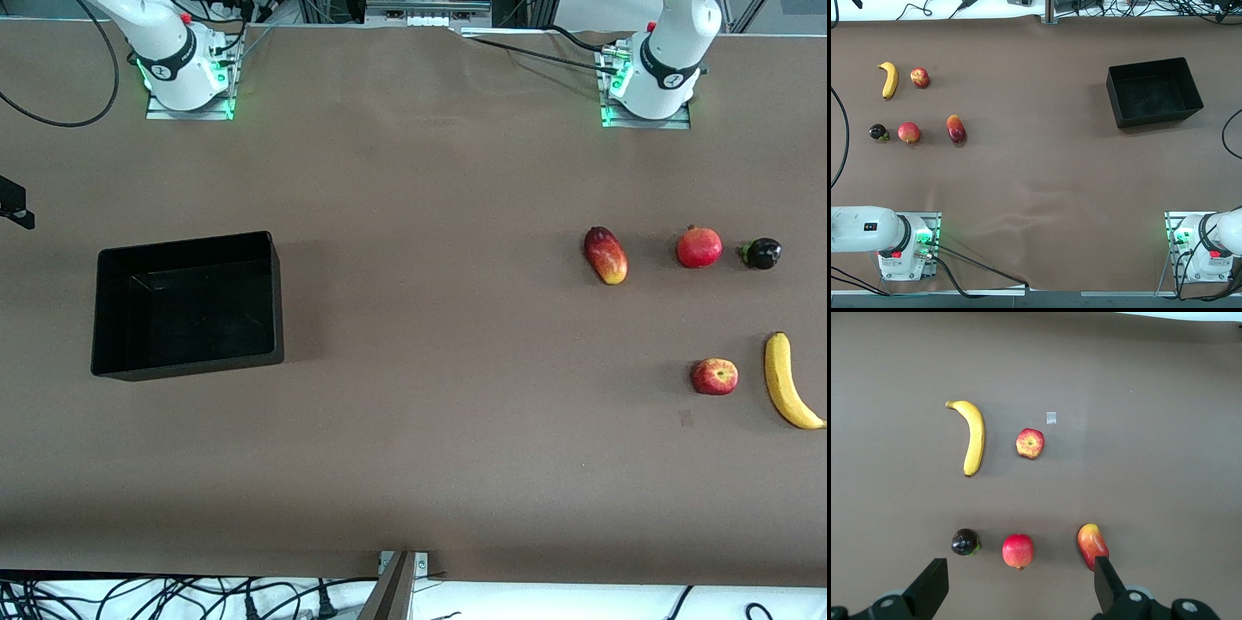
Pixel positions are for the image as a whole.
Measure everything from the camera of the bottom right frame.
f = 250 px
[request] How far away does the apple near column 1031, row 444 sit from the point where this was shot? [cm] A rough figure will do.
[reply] 57 centimeters
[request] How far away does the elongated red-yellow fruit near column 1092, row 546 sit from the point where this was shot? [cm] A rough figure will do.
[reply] 59 centimeters
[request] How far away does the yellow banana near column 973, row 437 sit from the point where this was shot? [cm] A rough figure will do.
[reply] 59 centimeters
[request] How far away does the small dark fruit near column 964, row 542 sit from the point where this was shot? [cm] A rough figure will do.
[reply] 58 centimeters
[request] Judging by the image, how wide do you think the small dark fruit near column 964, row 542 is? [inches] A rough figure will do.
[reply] 3 inches
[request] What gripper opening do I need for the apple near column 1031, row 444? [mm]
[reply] 64 millimeters
